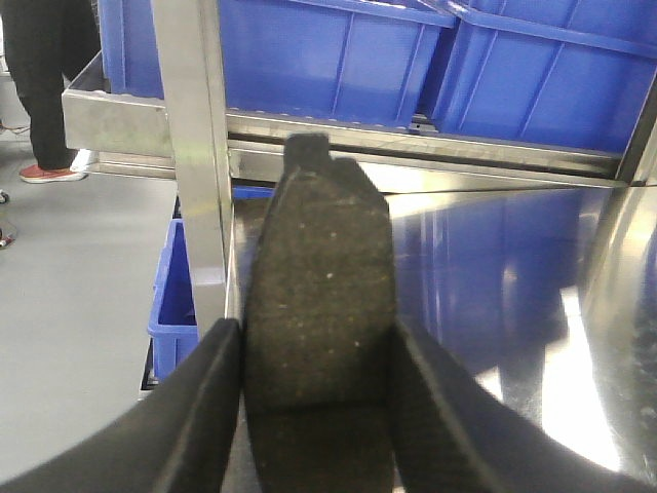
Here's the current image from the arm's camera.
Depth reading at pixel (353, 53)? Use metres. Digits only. 0.710
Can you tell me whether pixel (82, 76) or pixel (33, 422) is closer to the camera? pixel (82, 76)
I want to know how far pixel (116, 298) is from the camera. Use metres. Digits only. 1.637
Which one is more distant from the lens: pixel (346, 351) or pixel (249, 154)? pixel (249, 154)
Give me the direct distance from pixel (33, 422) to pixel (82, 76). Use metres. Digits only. 0.963
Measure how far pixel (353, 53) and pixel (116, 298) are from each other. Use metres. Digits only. 1.252
